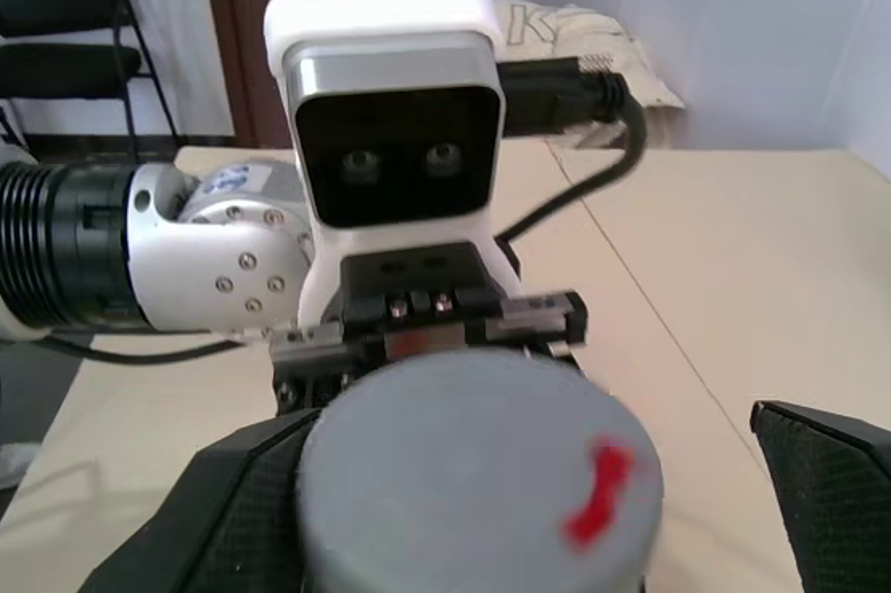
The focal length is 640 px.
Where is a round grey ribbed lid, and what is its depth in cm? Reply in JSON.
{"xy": [447, 470], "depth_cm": 8.2}
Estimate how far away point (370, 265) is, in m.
0.156
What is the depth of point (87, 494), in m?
0.323
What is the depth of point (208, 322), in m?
0.220
